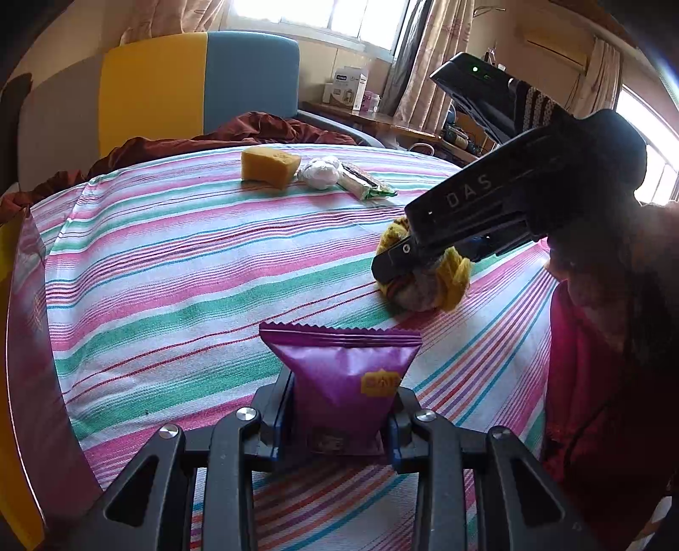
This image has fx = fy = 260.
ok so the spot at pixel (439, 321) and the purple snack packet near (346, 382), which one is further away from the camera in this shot I think the spot at pixel (439, 321).
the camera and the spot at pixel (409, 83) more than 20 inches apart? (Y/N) Y
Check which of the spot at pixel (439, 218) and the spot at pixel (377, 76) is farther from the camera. Probably the spot at pixel (377, 76).
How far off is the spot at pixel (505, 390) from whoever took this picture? The depth is 5.3 inches.
